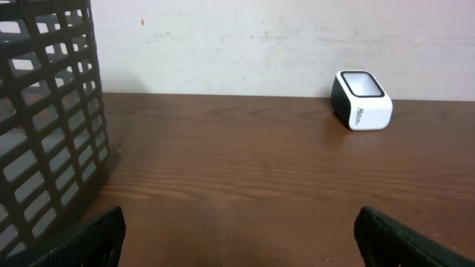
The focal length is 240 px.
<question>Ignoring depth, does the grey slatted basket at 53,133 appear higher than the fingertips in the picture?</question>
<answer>Yes.</answer>
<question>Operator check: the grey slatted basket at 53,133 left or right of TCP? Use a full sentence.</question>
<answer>To bring the tool in line with the grey slatted basket at 53,133, nudge it left.</answer>
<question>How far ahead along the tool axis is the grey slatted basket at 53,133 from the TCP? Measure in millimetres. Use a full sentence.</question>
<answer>The forward distance from the fingertips along the gripper's pointing direction to the grey slatted basket at 53,133 is 123 mm.</answer>
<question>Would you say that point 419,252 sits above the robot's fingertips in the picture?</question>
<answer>No.</answer>
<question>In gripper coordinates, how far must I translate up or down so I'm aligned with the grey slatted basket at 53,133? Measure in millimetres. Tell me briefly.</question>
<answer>It's 23 mm down.</answer>
